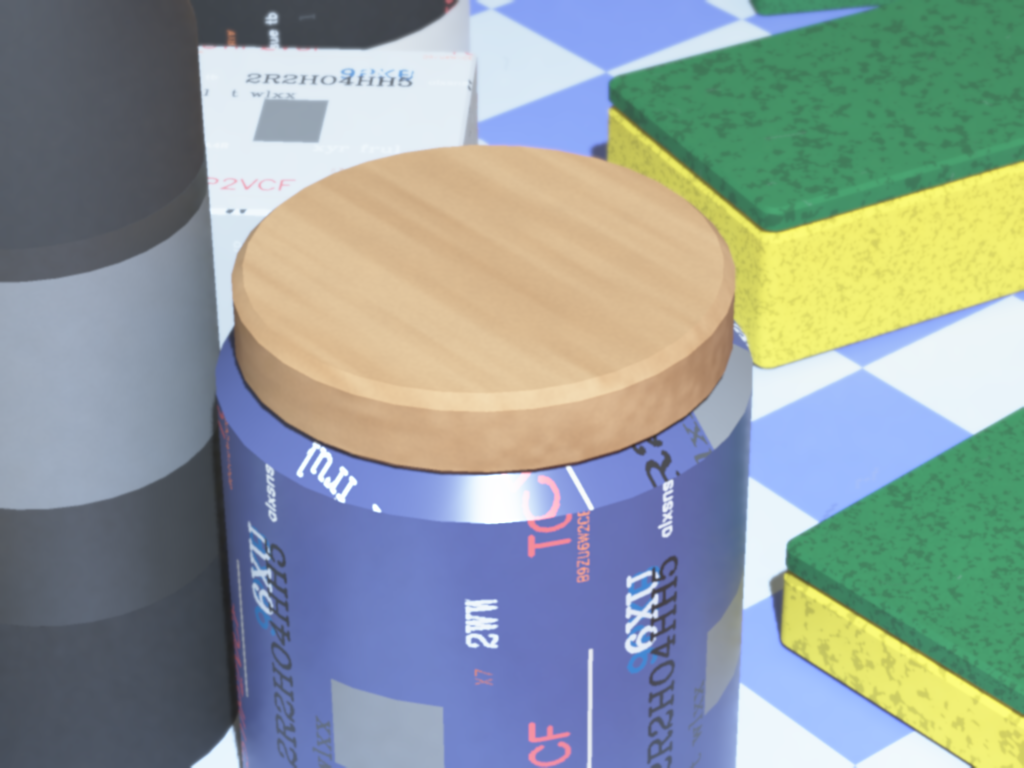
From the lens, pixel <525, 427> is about 0.46 metres away.
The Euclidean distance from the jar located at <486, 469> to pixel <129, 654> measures 0.10 metres.
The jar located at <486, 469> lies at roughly 0.46 metres from the camera.
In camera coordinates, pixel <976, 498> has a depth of 0.58 metres.
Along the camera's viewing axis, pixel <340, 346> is 0.47 metres out.
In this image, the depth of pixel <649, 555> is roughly 0.48 metres.
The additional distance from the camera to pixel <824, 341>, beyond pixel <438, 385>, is 0.20 metres.
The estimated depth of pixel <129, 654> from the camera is 0.53 metres.
